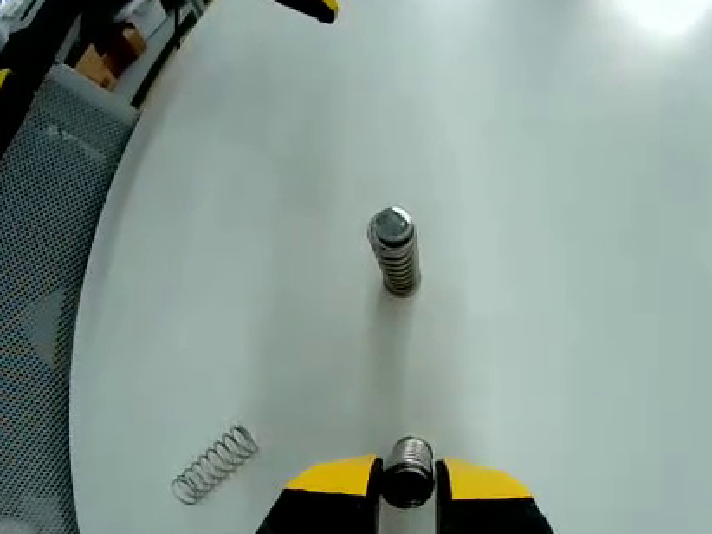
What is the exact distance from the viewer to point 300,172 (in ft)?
0.649

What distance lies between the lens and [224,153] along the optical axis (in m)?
0.213

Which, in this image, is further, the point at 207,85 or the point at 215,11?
the point at 215,11

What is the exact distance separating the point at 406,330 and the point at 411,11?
248 millimetres

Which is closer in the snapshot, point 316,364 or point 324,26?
point 316,364

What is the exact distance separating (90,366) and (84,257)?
0.094m

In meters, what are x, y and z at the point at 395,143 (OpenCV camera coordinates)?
(0.021, -0.069, 0.195)

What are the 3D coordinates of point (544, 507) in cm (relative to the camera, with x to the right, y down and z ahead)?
(8.1, 10.7, 12.2)

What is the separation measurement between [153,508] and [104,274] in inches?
5.73

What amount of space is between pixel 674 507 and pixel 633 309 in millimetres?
114

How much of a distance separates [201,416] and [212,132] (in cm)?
17.5

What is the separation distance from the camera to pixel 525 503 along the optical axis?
6.9 cm

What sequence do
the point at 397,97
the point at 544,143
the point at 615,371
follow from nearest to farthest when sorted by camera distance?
1. the point at 615,371
2. the point at 544,143
3. the point at 397,97

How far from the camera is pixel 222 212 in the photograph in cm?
19.8

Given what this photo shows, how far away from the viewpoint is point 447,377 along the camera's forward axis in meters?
0.150

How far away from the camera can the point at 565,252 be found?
159mm

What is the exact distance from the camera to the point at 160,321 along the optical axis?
0.598 feet

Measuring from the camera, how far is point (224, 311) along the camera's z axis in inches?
6.99

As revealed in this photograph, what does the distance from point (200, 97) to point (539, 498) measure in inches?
12.81

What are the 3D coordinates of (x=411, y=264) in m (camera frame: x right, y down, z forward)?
(0.020, -0.001, 0.132)

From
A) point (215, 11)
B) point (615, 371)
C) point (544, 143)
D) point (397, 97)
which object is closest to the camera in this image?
point (615, 371)

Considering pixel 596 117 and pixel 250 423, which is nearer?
pixel 250 423

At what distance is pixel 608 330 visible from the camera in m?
0.143
